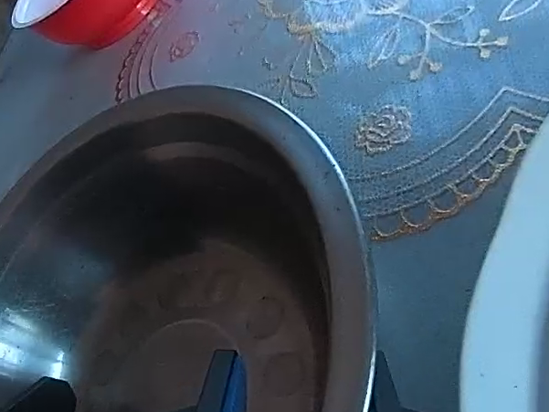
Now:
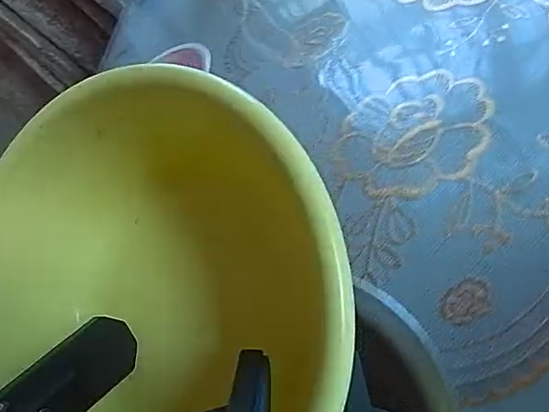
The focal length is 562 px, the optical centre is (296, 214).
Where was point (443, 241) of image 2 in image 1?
[364, 72]
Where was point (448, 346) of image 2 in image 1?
[358, 177]
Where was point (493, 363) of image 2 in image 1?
[408, 195]
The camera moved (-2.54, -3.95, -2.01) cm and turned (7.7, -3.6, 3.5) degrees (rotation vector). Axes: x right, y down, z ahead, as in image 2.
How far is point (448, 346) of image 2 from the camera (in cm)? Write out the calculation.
Same point in image 1: (358, 177)
Lens distortion: too large to triangulate
Depth by eye ≈ 20.4 cm
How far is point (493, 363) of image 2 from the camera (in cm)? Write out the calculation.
Same point in image 1: (408, 195)
Lens distortion: too large to triangulate
Depth by eye ≈ 19.0 cm
